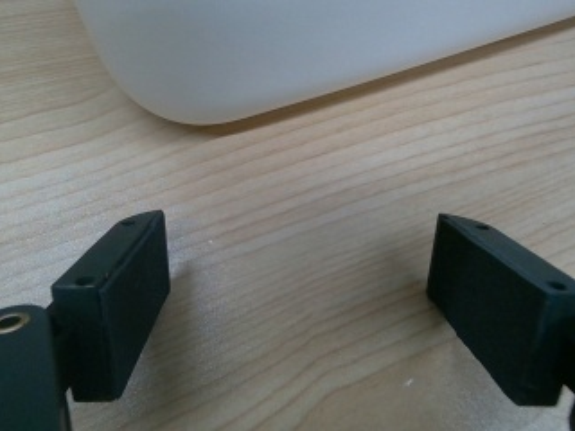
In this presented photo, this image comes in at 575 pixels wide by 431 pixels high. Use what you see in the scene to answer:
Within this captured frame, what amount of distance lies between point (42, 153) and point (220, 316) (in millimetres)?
80

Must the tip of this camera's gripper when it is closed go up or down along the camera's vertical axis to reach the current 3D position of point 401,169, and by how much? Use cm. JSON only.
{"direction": "up", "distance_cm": 2.2}

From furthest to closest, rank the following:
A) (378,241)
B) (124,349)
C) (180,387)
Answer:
(378,241) > (180,387) > (124,349)

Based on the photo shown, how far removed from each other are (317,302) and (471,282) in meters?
0.04

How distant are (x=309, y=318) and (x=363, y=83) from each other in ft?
0.30

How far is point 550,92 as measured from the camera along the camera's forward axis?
151 mm

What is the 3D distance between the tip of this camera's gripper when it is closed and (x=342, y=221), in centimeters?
1.6

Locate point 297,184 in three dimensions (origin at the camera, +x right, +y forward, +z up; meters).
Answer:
(0.003, 0.124, 0.010)

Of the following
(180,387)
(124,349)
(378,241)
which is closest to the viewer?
(124,349)

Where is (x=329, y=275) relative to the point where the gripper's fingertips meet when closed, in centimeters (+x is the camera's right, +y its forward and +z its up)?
(0.9, -0.4, -0.9)

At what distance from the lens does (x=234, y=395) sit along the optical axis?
9.4 centimetres

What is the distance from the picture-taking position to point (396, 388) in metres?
0.10

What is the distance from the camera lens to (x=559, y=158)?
0.14 meters

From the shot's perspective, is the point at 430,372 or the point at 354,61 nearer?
the point at 430,372

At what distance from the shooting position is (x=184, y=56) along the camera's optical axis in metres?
0.10

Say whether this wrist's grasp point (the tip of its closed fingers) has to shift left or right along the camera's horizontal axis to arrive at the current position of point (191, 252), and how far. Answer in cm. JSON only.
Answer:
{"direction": "left", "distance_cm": 3.0}

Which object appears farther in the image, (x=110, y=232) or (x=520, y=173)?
(x=520, y=173)

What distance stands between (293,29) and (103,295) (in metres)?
0.08

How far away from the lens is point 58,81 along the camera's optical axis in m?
0.14

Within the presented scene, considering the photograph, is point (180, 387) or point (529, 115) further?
point (529, 115)

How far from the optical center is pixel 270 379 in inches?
3.79

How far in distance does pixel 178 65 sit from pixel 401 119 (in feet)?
0.26

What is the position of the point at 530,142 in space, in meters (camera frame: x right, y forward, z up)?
(0.083, 0.138, 0.025)

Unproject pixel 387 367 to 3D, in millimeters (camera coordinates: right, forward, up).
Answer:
(25, 100, -38)

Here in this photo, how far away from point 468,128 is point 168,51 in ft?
0.34

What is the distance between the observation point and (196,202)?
0.12 meters

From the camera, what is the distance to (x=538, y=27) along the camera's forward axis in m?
0.15
